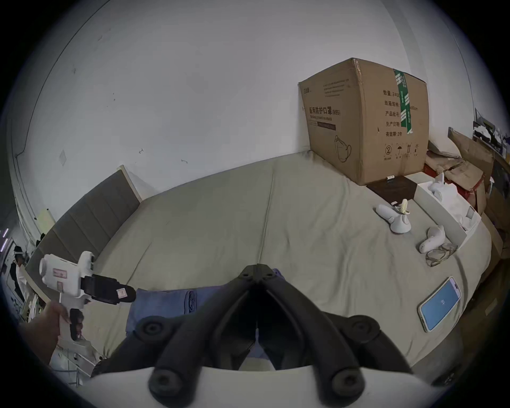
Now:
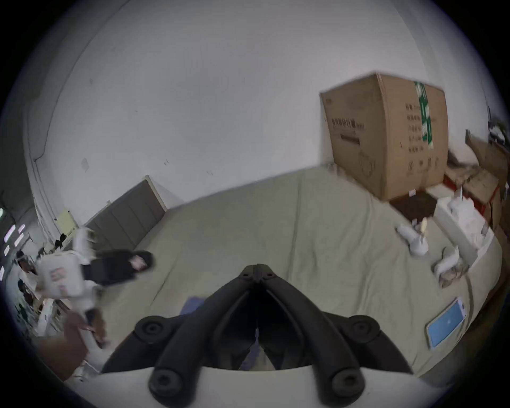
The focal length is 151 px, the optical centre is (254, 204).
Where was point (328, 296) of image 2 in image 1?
[304, 277]
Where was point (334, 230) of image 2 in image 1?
[308, 211]
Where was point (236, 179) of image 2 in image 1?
[211, 167]
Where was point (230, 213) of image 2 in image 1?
[204, 199]
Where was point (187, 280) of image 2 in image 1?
[157, 267]
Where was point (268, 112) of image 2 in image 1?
[245, 100]
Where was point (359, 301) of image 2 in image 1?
[338, 281]
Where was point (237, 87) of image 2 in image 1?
[215, 75]
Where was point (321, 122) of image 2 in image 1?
[298, 111]
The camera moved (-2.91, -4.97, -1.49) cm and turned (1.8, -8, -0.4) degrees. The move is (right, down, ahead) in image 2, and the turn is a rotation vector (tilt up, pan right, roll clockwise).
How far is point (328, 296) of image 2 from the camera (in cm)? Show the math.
Same point in image 1: (304, 277)
Lens distortion: too large to triangulate
Depth by eye: about 29.7 cm
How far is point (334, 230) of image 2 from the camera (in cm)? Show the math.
Same point in image 1: (308, 211)
Lens distortion: too large to triangulate
Depth by eye: about 46.8 cm
